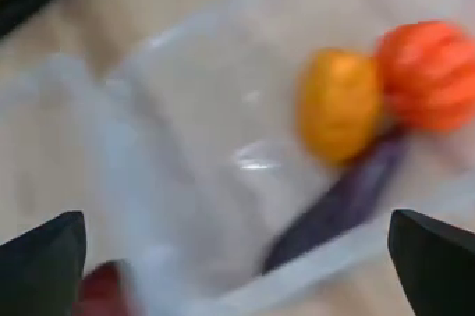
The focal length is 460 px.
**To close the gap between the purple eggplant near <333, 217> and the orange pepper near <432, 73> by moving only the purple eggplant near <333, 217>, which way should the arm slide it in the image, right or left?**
right

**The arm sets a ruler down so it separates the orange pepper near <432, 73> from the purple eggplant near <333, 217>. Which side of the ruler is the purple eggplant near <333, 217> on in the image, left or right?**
left

